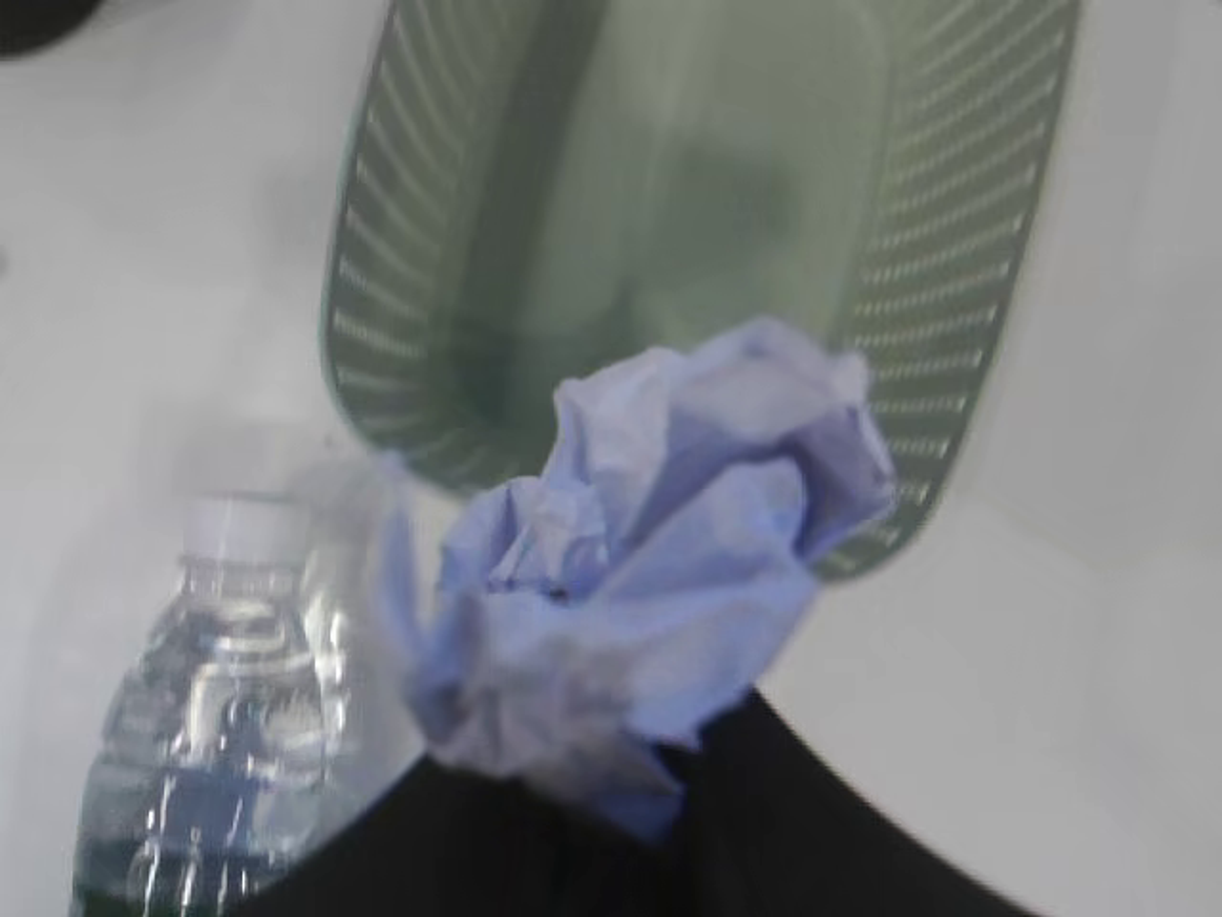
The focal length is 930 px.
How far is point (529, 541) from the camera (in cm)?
9.4
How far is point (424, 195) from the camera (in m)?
0.256
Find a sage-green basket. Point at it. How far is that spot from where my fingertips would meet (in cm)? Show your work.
Where the fingertips would meet: at (606, 619), depth ≈ 12.1 cm
Sage-green basket: at (955, 325), depth ≈ 23.7 cm
Forward = object depth - fingertip depth = 23.7 - 12.1 = 11.6 cm
Right of the fingertips ≈ 8.7 cm
Down from the fingertips ≈ -5.0 cm
Distance = √(forward² + right² + down²) = √(11.6² + 8.7² + (-5.0)²) = 15.3 cm
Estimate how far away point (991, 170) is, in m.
0.242
